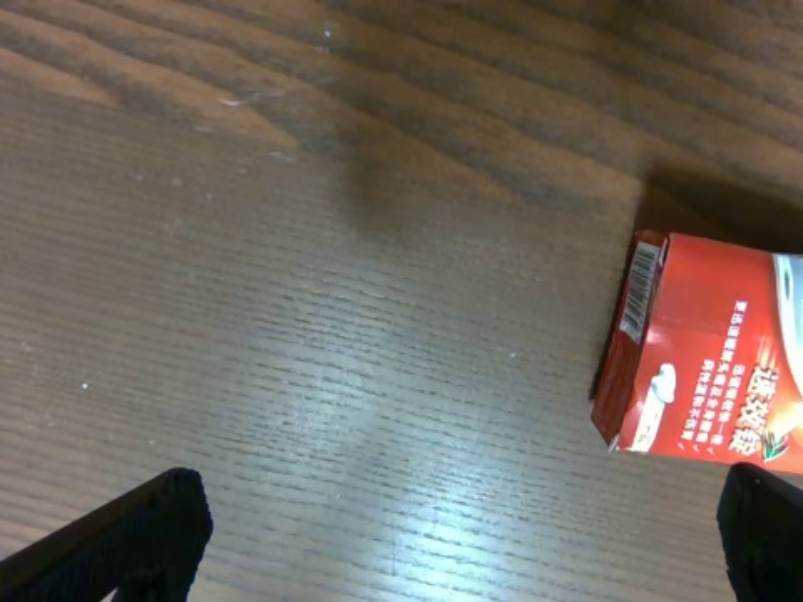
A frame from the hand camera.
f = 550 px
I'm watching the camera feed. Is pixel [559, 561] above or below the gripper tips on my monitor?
below
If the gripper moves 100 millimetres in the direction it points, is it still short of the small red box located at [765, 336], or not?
nope
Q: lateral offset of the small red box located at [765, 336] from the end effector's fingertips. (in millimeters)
right by 95 millimetres
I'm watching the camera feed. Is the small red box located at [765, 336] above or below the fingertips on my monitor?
above
